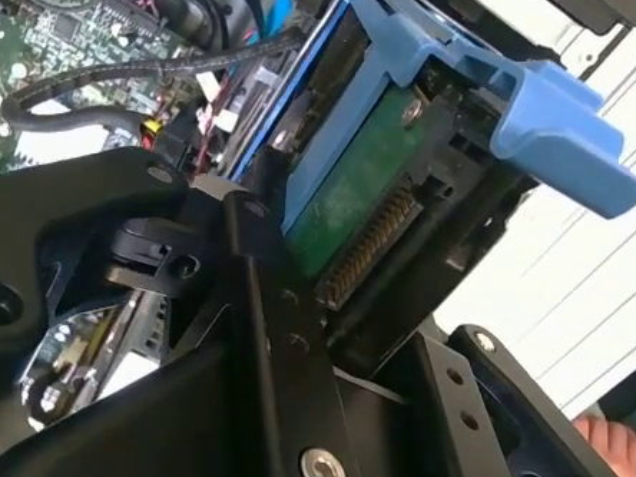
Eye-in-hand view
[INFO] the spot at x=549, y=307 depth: 419 mm
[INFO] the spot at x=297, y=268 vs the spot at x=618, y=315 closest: the spot at x=297, y=268
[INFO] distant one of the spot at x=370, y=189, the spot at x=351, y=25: the spot at x=351, y=25
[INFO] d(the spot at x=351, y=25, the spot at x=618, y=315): 354 mm
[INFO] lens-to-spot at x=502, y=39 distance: 179 mm
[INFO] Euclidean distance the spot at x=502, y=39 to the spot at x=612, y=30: 30 mm
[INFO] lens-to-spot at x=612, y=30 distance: 165 mm
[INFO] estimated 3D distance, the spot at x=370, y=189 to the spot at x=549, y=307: 355 mm
